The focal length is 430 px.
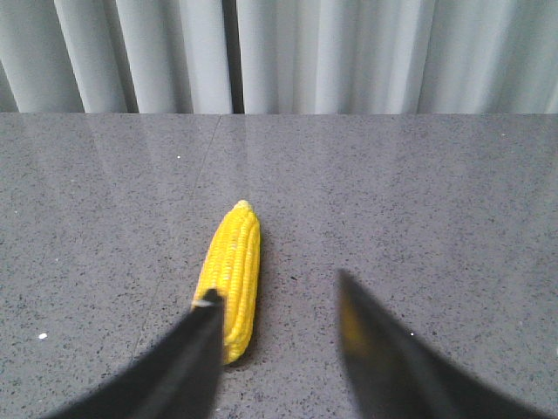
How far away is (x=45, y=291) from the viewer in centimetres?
38.8

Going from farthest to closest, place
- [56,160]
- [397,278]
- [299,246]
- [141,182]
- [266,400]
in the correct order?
1. [56,160]
2. [141,182]
3. [299,246]
4. [397,278]
5. [266,400]

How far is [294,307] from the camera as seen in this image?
14.53 inches

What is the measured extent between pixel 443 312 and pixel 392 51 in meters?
0.425

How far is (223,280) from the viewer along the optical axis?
1.075 feet

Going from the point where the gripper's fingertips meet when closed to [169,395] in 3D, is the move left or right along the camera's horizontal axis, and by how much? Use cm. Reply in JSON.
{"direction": "left", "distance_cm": 2.0}

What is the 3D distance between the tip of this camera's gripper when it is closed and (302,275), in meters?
0.287

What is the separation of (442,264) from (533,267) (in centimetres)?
8.2

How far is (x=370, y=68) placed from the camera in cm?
67.0

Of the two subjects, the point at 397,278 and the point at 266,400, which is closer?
the point at 266,400

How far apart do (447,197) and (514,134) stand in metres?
0.211

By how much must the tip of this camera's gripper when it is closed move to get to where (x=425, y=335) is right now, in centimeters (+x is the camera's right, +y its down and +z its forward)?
(11.5, 7.6, 22.8)

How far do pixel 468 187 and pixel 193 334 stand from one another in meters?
0.494

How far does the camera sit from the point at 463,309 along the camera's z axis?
365 millimetres

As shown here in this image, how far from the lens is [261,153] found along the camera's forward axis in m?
0.591

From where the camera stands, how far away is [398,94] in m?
0.676

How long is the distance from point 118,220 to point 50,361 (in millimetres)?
175

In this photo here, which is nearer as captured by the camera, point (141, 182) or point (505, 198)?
point (505, 198)

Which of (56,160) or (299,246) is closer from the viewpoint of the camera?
(299,246)

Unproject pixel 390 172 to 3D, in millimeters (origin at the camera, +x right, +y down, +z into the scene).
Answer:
(144, -34, 545)

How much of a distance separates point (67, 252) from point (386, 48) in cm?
51.3

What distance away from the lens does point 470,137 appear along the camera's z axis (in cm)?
61.6

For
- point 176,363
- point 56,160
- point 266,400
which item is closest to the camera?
point 176,363

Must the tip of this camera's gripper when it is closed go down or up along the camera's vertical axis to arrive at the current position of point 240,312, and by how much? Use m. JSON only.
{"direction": "down", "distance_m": 0.050}

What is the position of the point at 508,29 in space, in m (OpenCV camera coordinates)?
(0.330, -0.241, 0.615)

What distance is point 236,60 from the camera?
67.2 centimetres

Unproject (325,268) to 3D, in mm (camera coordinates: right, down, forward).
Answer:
(47, 65, 407)
